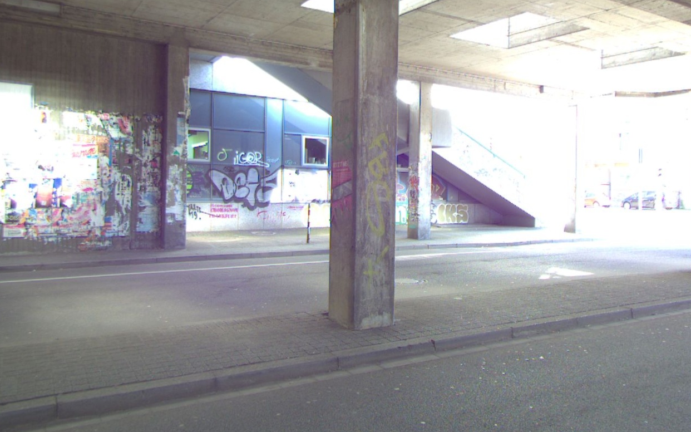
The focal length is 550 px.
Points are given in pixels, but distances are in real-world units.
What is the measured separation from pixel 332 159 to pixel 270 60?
904 cm

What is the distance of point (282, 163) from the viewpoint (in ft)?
57.9

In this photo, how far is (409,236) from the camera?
15550mm

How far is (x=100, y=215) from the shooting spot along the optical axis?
11.8 metres

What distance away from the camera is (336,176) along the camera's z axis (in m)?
5.45

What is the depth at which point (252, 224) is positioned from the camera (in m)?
17.3

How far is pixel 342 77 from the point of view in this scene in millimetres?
5275

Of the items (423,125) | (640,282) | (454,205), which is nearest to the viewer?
(640,282)

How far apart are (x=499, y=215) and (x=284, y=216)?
376 inches

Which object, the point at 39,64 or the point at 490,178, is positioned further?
the point at 490,178

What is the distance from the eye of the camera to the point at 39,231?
37.0 feet

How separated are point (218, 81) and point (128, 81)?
468 centimetres

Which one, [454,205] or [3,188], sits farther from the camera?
[454,205]

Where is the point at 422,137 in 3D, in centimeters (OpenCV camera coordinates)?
(225, -220, 1590)

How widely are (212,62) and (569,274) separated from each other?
1171 cm

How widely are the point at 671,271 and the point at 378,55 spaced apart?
6605mm

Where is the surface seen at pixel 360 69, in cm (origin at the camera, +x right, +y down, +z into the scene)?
(15, -135, 517)

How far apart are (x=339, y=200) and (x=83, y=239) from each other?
8372 millimetres

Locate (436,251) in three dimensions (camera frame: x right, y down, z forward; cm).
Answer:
(212, 79, 1282)

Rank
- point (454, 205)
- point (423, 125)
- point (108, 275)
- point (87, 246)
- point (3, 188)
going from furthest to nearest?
1. point (454, 205)
2. point (423, 125)
3. point (87, 246)
4. point (3, 188)
5. point (108, 275)

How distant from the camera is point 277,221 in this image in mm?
17676

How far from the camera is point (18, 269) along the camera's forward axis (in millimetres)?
9665

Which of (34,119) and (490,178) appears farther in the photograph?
(490,178)
